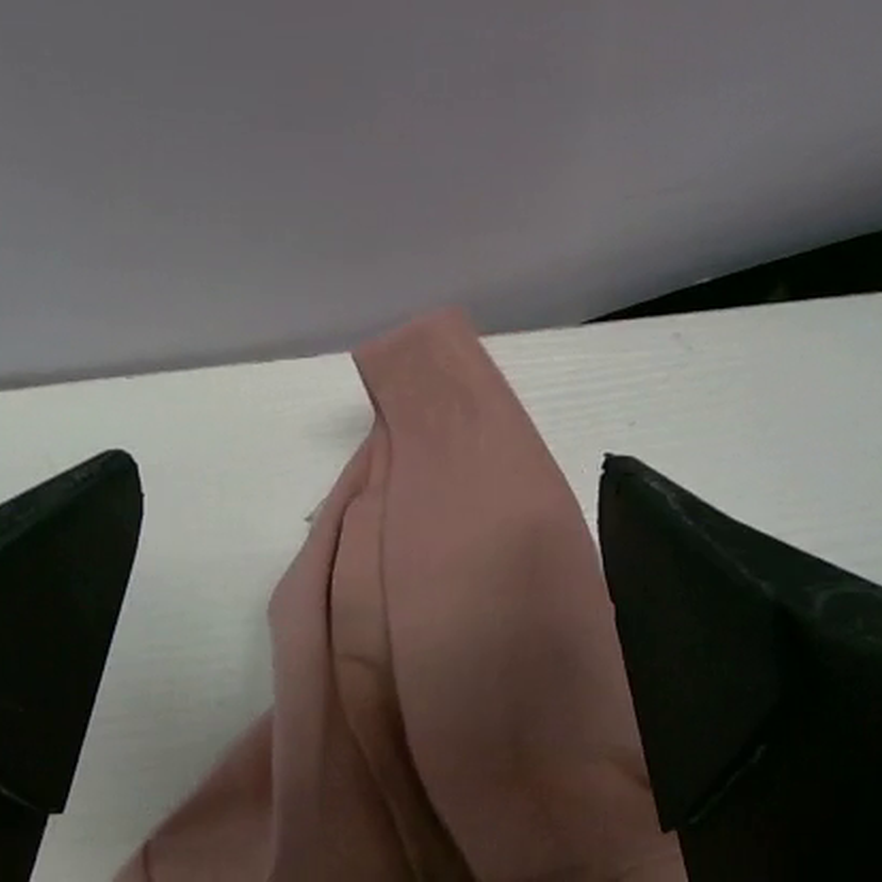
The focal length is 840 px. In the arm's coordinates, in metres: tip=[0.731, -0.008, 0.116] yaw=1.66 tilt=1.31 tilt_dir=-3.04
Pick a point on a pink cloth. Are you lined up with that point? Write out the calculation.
Pink cloth: pixel (446, 738)
Spot straight below the gripper: (385, 553)
Error right in the picture ≈ 0.014 m
Error up in the picture ≈ -0.042 m
Picture right, in the arm's axes = (cos(yaw), sin(yaw)) = (cos(1.66), sin(1.66)) = (-0.089, 0.996)
Picture up, in the arm's axes = (-sin(yaw), cos(yaw)) = (-0.996, -0.089)
Move = error right * picture right + error up * picture up = 0.014 * (-0.089, 0.996) + (-0.042) * (-0.996, -0.089) = (0.041, 0.018) m
New position = tip + move = (0.731, -0.008) + (0.041, 0.018) = (0.772, 0.010) m
Distance to move = sqrt(0.041^2 + 0.018^2) = 0.045 m
Lined up (within 0.02 m)? 0.045 >= 0.02, so no
